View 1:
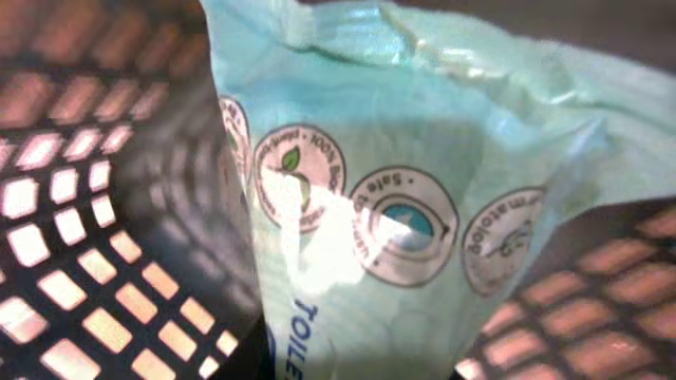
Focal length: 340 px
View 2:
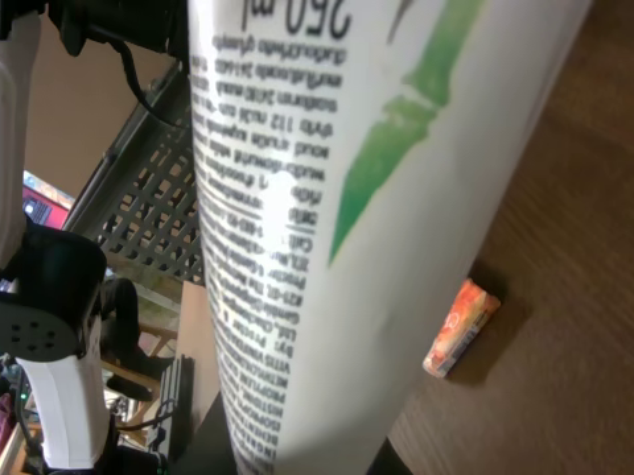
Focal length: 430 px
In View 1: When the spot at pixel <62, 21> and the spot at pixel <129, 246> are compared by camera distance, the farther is the spot at pixel <129, 246>.
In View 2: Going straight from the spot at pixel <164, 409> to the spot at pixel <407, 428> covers 17.1 inches.
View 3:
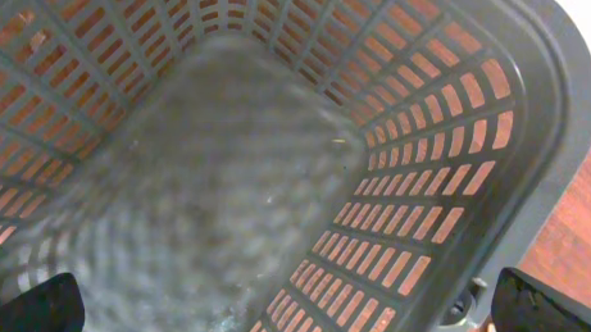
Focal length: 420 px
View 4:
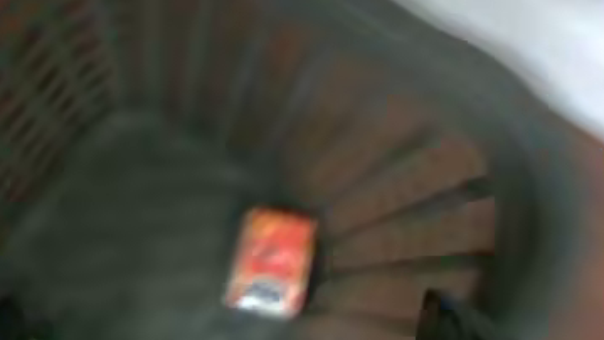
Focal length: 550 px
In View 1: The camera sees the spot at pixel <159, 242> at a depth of 9.0 inches.
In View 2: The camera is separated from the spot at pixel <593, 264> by 12.2 inches.
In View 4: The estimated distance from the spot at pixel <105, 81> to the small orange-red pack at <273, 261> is 7.4 inches.
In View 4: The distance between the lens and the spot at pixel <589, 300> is 21.4 inches.
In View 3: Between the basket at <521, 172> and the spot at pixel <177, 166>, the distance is 12.5 inches.
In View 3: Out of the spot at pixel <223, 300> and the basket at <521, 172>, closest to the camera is the basket at <521, 172>.
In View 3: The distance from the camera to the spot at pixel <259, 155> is 17.5 inches.
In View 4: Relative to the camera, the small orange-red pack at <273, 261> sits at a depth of 17.0 inches.
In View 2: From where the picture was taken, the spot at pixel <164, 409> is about 25.1 inches away.
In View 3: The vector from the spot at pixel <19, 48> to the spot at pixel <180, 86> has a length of 8.1 inches.
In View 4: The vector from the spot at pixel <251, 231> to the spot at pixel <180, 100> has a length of 4.6 inches.
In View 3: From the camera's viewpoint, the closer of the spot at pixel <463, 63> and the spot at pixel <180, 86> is the spot at pixel <463, 63>.
